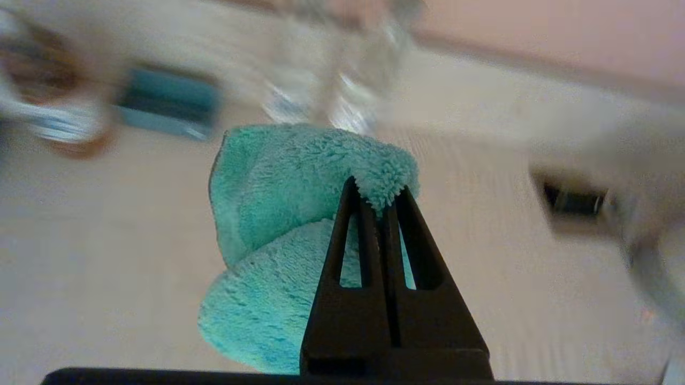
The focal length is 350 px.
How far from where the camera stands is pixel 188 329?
355 millimetres

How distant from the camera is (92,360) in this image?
32.0cm
